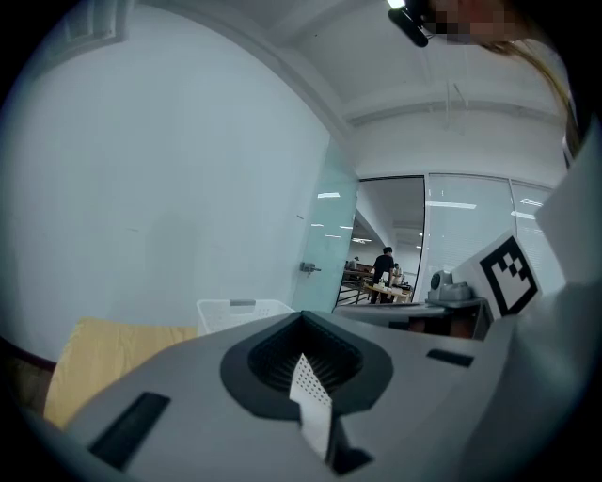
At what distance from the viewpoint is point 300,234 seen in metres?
1.24

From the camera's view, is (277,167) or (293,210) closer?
(277,167)

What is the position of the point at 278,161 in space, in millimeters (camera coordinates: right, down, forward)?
(-166, -602, 982)

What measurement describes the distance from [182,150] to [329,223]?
1.37 meters

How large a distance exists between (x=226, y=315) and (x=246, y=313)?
0.07 m

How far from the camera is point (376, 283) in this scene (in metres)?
2.92

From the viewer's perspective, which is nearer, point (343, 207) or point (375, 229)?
point (343, 207)

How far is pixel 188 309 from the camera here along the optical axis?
25.08 inches

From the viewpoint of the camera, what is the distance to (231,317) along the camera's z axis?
0.34 meters

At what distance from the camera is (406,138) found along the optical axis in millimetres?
1629

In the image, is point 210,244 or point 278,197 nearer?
point 210,244

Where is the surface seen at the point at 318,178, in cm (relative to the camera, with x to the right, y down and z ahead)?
(17.1, -61.7, 131.9)

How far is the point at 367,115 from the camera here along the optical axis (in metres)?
1.88

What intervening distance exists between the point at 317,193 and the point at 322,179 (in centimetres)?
16.7

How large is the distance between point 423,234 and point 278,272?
1.57 metres

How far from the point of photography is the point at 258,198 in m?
0.91

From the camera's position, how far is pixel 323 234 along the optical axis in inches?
56.51
